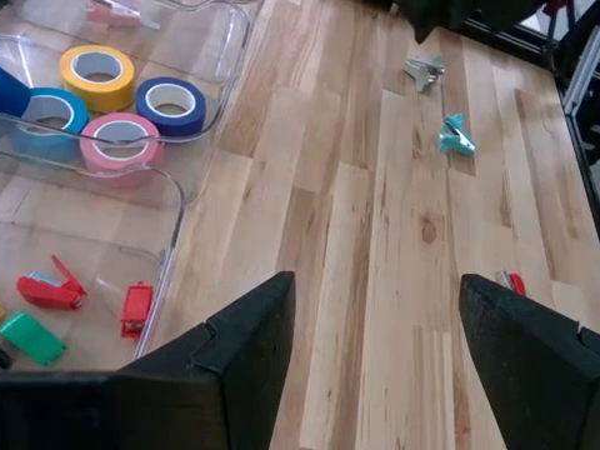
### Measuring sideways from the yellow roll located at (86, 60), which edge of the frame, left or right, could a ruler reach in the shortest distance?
left

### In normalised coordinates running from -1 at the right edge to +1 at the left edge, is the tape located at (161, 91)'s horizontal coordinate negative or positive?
positive

